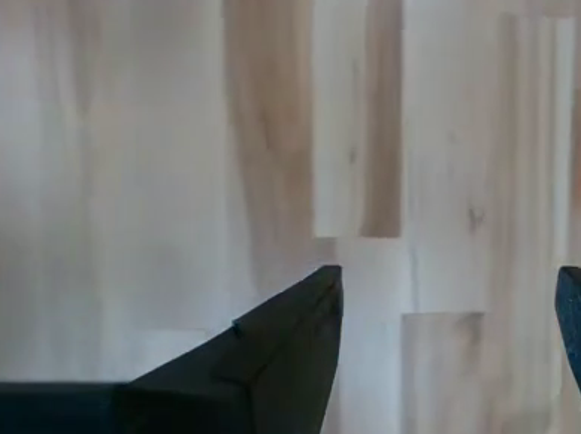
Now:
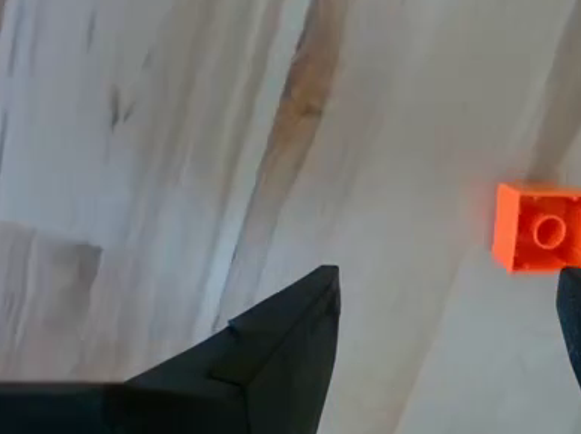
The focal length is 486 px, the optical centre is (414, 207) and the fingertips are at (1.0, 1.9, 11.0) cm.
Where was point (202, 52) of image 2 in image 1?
[515, 165]
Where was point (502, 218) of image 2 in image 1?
out of view
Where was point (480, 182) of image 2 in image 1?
out of view
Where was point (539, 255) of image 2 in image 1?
out of view
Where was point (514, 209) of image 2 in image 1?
out of view
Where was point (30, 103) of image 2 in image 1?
[424, 232]
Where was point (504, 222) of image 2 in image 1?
out of view
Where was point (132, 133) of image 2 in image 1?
[485, 232]
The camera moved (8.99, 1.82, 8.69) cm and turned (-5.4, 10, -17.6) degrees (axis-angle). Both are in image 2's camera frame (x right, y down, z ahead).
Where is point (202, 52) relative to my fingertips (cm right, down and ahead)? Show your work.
In image 1: (515, 165)
Lens distortion: small
With the camera's turn undone = (515, 165) rotated by (5.4, -10, 17.6) degrees = (445, 140)
Parallax in x = 445 − 202 = 243 px
Pixels from centre = 445 − 414 = 31 px
Depth = (focal length × move right − pixels from centre × move ahead) ÷ parallax = (486 × 8.99 − 31 × 8.69) ÷ 243 = (4369.14 − 269.39) ÷ 243 = 4099.75 ÷ 243 = 16.9 cm
Right of the camera = (x − centre x) × depth ÷ focal length = (202 − 414) × 16.9 ÷ 486 = -7.4 cm
Down from the camera = (y − centre y) × depth ÷ focal length = (52 − 207) × 16.9 ÷ 486 = -5.4 cm
Offset = (right, down, depth) − fingertips = (-7.4, -5.4, 16.9) − (1.0, 1.9, 11.0) = (-8.4, -7.3, 5.9) cm
If I closed now, would that point be between the fingertips? no
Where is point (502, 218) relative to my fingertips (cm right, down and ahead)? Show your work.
In image 1: out of view, so can't triangulate
Depth ≈ 19.1 cm
Right of the camera = (x − centre x) × depth ÷ focal length = (502 − 414) × 19.1 ÷ 486 = 3.5 cm
Down from the camera = (y − centre y) × depth ÷ focal length = (218 − 207) × 19.1 ÷ 486 = 0.4 cm
Offset = (right, down, depth) − fingertips = (3.5, 0.4, 19.1) − (1.0, 1.9, 11.0) = (2.5, -1.5, 8.1) cm
If I closed now, would that point be between the fingertips? no
